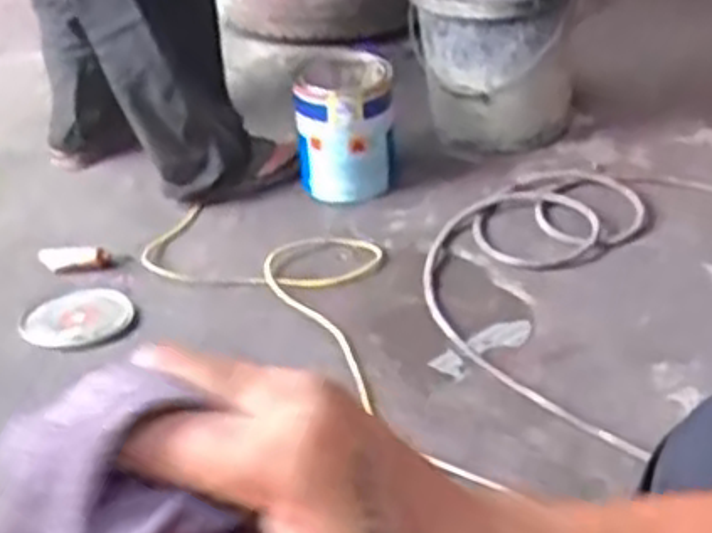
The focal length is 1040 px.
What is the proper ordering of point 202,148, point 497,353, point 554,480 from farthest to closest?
point 202,148 → point 497,353 → point 554,480

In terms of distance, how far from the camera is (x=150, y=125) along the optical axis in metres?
1.68

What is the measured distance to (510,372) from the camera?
52.46 inches

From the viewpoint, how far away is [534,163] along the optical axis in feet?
5.72

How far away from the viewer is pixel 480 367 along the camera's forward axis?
1323mm

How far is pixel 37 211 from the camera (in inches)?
71.15

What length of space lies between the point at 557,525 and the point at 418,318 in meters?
1.12

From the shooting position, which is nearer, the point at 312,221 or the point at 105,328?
the point at 105,328

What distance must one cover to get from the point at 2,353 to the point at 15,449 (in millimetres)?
1199

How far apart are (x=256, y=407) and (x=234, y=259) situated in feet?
4.47

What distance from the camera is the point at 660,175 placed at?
1677 mm

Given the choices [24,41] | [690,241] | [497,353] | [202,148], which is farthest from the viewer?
[24,41]

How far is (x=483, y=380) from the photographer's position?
130.8cm

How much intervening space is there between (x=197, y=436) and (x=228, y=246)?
138.4 centimetres

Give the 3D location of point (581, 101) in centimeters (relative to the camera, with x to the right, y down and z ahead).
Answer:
(43.3, -31.6, 199.7)

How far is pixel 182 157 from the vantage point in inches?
67.18

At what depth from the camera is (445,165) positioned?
6.045ft

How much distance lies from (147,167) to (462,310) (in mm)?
591

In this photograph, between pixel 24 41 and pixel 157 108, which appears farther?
pixel 24 41

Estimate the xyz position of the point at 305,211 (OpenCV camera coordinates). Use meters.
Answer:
(-0.083, -0.091, 1.733)

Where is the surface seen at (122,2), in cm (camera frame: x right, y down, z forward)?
(-33.3, -37.6, 152.3)

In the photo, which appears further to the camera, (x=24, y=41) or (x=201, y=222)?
(x=24, y=41)

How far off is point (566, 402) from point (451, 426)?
151 millimetres
